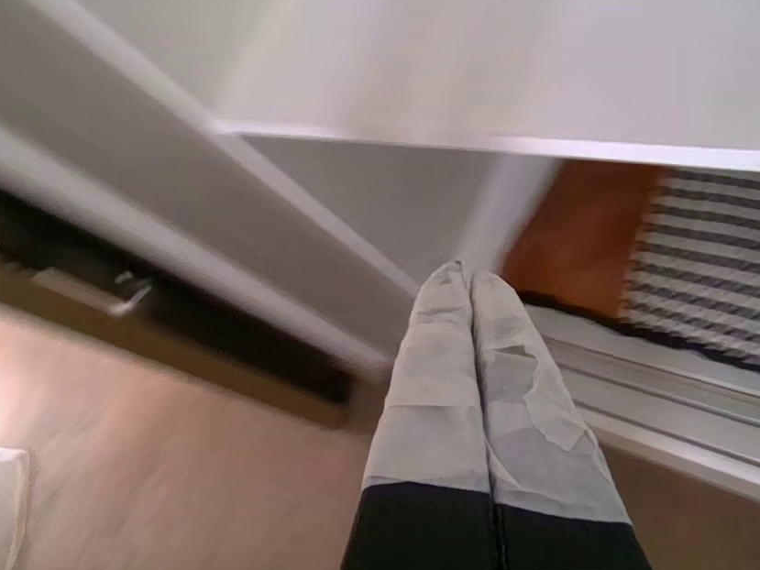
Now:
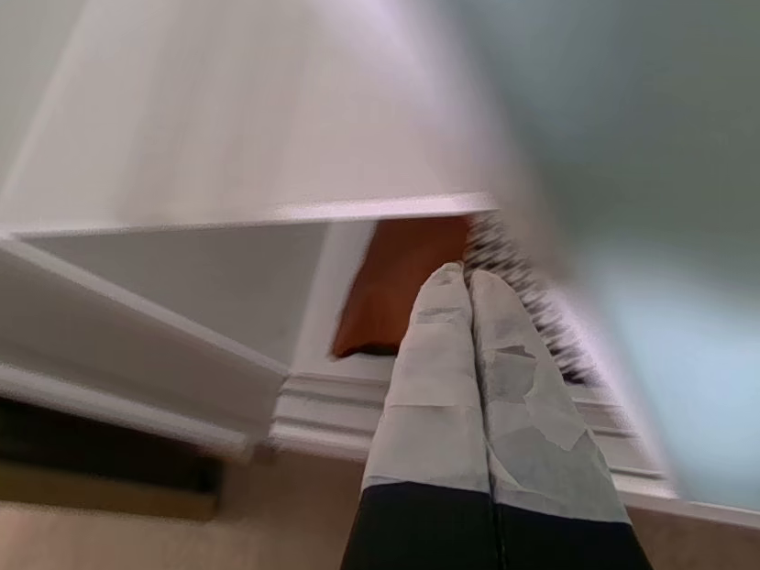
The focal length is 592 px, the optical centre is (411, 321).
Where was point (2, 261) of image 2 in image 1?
[217, 153]
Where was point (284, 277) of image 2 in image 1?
[447, 211]
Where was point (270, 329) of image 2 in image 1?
[426, 260]
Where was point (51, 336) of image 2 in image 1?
[244, 230]
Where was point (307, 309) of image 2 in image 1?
[462, 246]
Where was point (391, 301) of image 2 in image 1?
[558, 250]
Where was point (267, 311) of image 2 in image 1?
[426, 241]
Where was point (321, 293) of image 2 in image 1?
[478, 233]
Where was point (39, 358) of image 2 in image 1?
[233, 248]
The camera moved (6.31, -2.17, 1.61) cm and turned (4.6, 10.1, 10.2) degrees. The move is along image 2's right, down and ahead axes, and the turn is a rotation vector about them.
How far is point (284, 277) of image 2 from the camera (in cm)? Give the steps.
Match in image 1: (447, 211)
Lens distortion: small
With the camera's turn undone = (447, 211) rotated by (-4.6, -10.1, -10.2) degrees = (327, 263)
Shift in x = 327 - 284 = 43 px
Pixels from centre = 327 - 411 = -84 px
Depth = (focal length * move right - pixels from centre * move ahead) / shift = (592 * 6.31 - (-84) * 1.61) / 43 = (3735.52 - (-135.24)) / 43 = 3870.76 / 43 = 90.0 cm
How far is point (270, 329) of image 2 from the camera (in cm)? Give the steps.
Match in image 1: (426, 260)
Lens distortion: small
With the camera's turn undone = (426, 260) rotated by (-4.6, -10.1, -10.2) degrees = (315, 315)
Shift in x = 315 - 270 = 45 px
Pixels from centre = 315 - 411 = -96 px
Depth = (focal length * move right - pixels from centre * move ahead) / shift = (592 * 6.31 - (-96) * 1.61) / 45 = (3735.52 - (-154.56)) / 45 = 3890.08 / 45 = 86.4 cm
